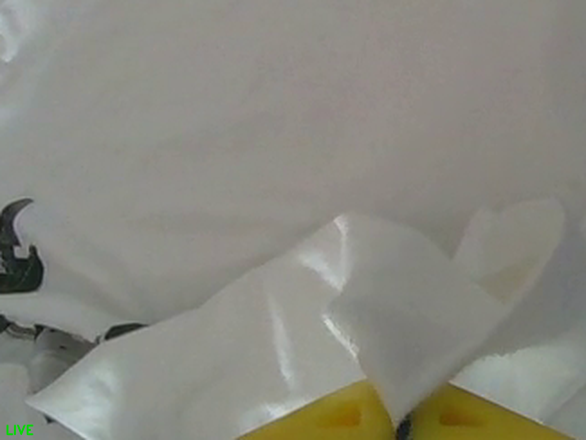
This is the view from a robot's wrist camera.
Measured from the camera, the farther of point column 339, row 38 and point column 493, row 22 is point column 339, row 38.
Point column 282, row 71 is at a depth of 12.2 inches.
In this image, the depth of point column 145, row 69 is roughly 14.9 inches.
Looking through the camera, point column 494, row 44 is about 9.5 inches away.
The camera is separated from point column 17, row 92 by 18.3 inches.
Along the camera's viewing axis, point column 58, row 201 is 16.8 inches out.
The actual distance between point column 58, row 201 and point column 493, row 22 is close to 11.1 inches.
